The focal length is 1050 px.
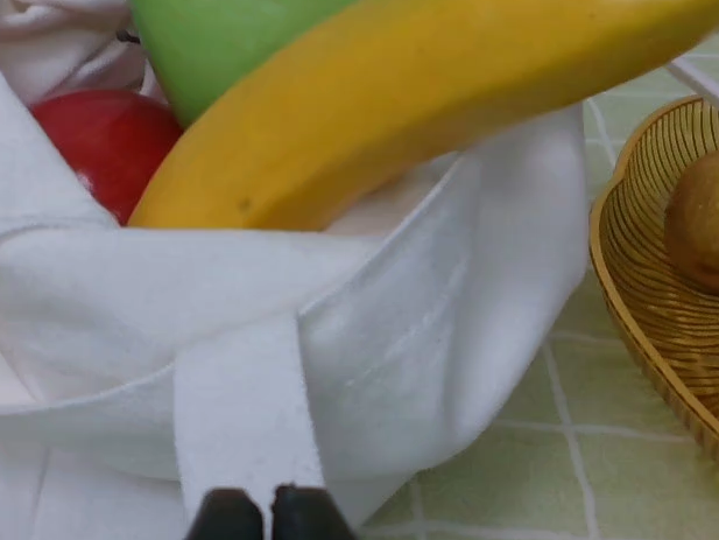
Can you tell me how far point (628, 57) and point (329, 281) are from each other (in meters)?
0.055

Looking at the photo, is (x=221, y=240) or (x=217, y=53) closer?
(x=221, y=240)

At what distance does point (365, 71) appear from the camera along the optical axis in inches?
6.67

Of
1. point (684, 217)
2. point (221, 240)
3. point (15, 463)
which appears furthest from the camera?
point (684, 217)

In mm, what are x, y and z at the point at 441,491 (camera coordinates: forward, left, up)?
(298, -23, -62)

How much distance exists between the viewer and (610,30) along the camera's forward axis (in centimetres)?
15.1

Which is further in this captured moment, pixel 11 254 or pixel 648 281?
pixel 648 281

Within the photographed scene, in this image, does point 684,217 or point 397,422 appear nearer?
point 397,422

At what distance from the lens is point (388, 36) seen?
0.167 m

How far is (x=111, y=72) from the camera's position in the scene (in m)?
0.287

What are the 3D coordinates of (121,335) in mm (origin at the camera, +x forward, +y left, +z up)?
(179, 41, -11)

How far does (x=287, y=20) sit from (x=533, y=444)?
153mm

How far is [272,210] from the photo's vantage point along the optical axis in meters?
0.185

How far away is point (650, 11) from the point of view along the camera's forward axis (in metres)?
0.149

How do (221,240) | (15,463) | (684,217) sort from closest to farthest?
(221,240), (15,463), (684,217)

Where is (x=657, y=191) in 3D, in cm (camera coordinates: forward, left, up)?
(38.7, -10.4, 2.7)

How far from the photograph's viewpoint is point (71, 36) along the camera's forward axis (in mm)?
276

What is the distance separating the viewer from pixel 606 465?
31.4 cm

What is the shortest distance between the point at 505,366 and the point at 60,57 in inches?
5.78

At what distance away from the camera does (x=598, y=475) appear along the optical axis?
0.310 meters

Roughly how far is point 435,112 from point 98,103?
0.130m

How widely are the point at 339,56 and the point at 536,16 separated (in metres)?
0.033

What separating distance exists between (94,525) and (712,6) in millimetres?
153
